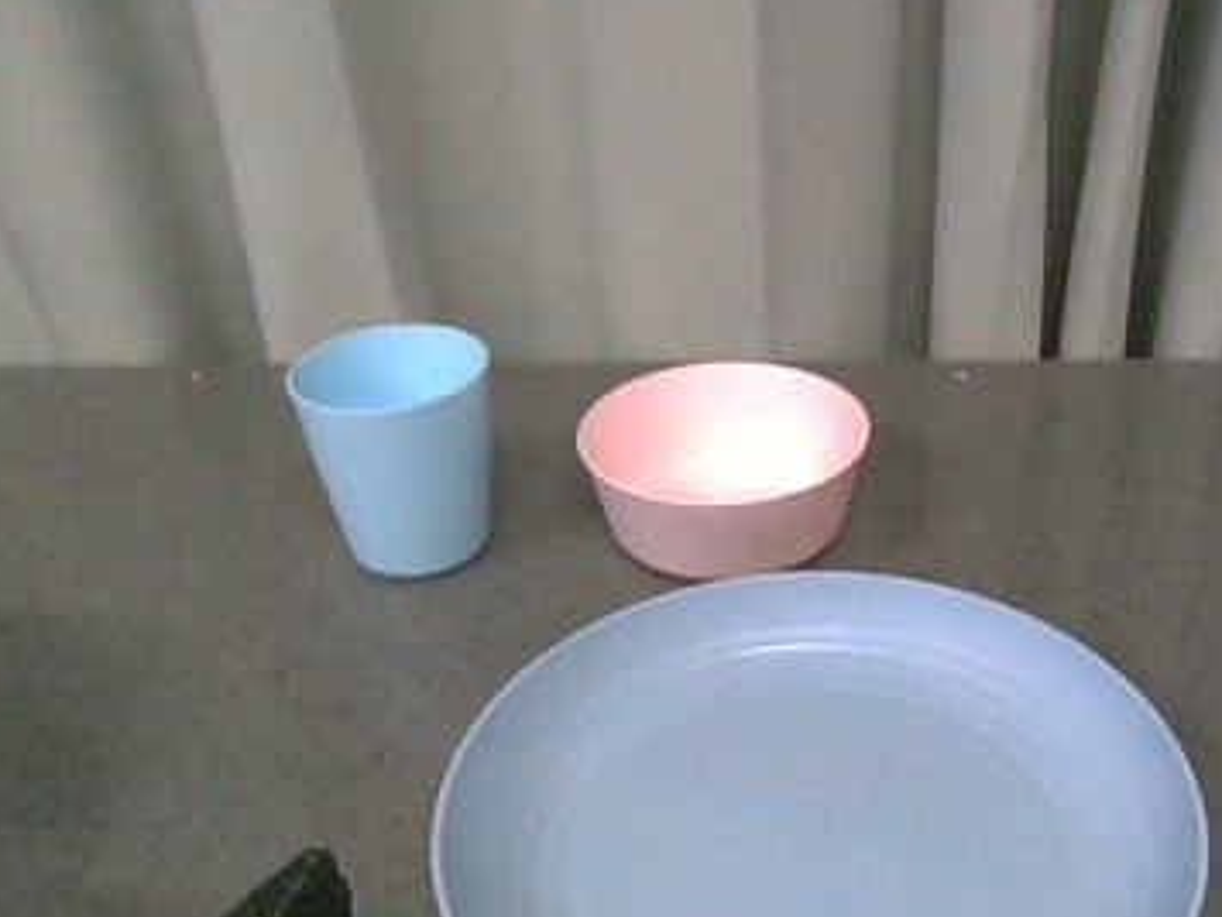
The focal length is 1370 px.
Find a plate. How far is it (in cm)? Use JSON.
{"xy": [815, 853], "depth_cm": 40.6}
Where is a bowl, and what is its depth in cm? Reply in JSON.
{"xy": [722, 458], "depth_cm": 60.6}
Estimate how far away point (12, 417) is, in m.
0.666
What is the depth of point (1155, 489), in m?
0.599
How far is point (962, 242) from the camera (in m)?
0.679
